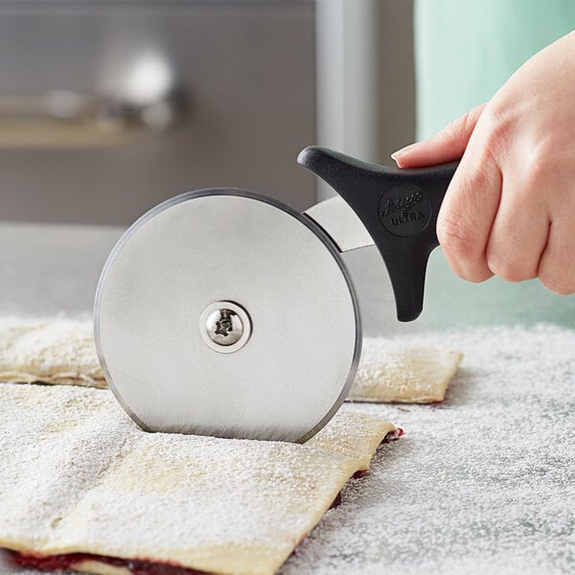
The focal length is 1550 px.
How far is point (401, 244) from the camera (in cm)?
59.2
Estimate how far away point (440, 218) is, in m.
0.579
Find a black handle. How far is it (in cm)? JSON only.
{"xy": [391, 215], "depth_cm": 59.1}
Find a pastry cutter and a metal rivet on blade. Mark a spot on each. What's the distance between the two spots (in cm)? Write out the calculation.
Pastry cutter: at (258, 299), depth ≈ 59.3 cm
Metal rivet on blade: at (225, 327), depth ≈ 59.2 cm
Difference across the image ≈ 1.6 cm
Depth difference = 59.3 - 59.2 = 0.1 cm
Total distance = √(difference across the image² + depth difference²) = √(1.6² + 0.1²) = 1.6 cm
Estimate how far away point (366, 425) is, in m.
0.629
